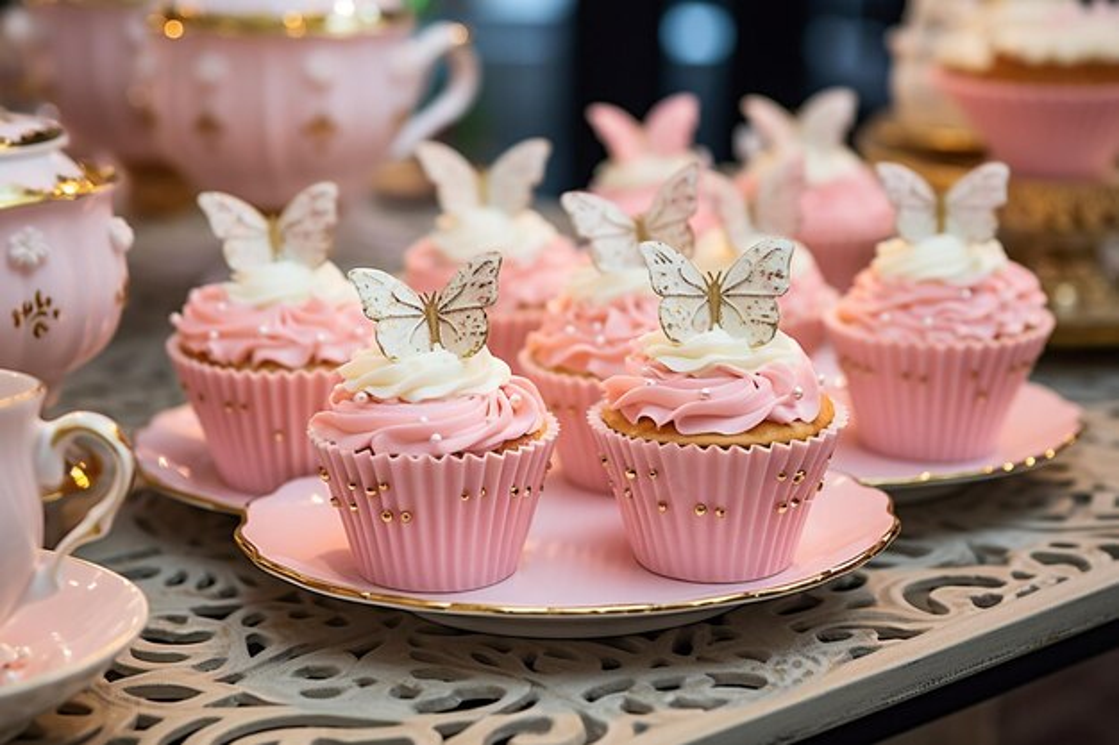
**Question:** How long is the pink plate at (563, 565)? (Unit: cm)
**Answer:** 19.0 cm end to end.

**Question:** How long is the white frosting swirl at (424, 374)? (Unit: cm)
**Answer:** 4.9 cm end to end.

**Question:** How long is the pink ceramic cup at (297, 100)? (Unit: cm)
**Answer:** 12.8 cm end to end.

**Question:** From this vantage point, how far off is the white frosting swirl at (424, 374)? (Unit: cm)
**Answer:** Depth: 72.7 cm.

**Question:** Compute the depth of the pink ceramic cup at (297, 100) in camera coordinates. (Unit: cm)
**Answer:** 99.9 cm from the camera.

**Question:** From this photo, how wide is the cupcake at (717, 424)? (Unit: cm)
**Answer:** 7.2 cm or so.

